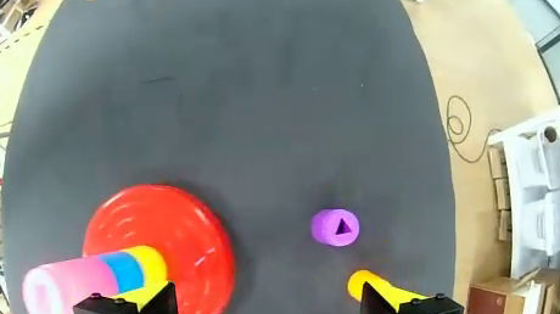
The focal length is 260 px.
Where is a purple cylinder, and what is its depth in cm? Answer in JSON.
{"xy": [334, 226], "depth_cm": 21.4}
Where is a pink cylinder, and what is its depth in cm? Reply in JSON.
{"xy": [71, 282], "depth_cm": 10.4}
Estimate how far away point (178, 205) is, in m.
0.233
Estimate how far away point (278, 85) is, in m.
0.271
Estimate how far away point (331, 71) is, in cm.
27.5
